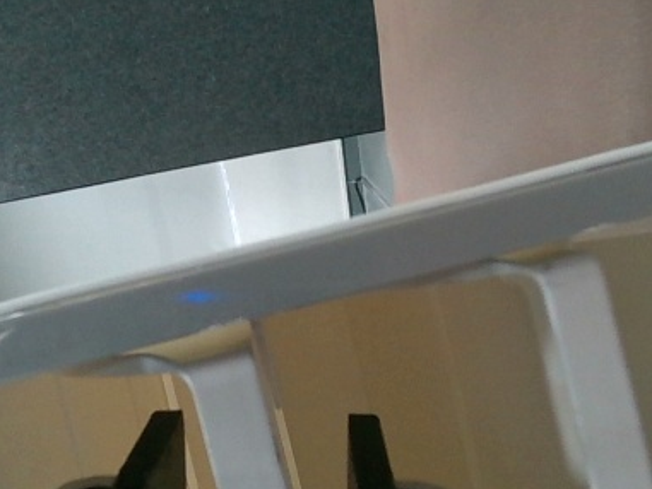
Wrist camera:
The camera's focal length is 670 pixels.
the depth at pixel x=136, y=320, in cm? 10.8
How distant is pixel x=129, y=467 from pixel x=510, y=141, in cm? 27.7
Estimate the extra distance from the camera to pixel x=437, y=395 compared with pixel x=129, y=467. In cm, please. 5.8
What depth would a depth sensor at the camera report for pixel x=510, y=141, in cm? 35.2
